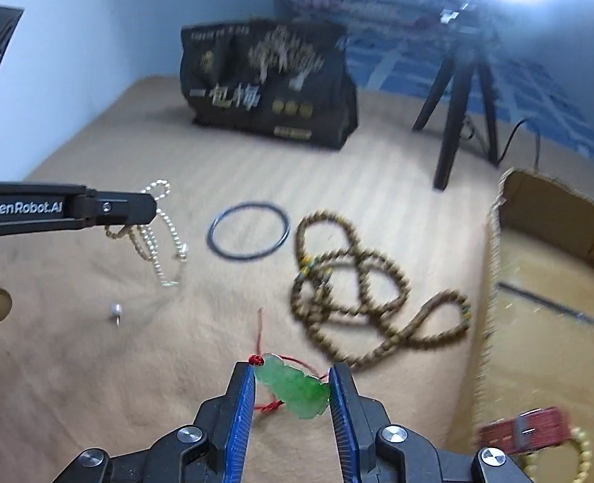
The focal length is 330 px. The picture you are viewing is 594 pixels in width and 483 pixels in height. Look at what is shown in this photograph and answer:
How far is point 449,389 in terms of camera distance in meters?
0.181

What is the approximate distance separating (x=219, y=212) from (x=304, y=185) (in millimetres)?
87

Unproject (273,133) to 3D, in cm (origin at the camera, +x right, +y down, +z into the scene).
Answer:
(-2.8, -13.5, 39.5)

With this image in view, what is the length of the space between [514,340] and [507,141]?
0.348 meters

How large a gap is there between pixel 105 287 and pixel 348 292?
206 millimetres

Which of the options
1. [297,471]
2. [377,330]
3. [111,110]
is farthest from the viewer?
[111,110]

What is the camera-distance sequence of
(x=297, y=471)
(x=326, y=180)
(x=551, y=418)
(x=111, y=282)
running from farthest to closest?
(x=326, y=180) > (x=111, y=282) > (x=297, y=471) > (x=551, y=418)

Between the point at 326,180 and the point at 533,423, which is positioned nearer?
the point at 533,423

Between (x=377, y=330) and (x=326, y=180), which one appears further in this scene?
(x=326, y=180)

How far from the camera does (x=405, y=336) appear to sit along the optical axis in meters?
0.202

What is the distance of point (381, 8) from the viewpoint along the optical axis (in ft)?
2.788

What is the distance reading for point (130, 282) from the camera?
10.03 inches

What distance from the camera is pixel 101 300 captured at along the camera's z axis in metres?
0.243

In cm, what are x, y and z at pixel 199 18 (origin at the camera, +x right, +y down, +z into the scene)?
(-24.3, -58.7, 68.6)

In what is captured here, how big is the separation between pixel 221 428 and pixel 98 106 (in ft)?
2.212

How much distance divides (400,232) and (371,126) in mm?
204

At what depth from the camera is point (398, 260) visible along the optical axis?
0.257m

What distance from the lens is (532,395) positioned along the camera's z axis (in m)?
0.164

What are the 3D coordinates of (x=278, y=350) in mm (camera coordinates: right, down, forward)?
(-12, 71, 207)

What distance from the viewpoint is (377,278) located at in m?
0.245

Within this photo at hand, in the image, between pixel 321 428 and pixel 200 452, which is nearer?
pixel 200 452

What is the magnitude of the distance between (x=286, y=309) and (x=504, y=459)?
18.4 centimetres

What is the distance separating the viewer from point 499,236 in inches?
10.28
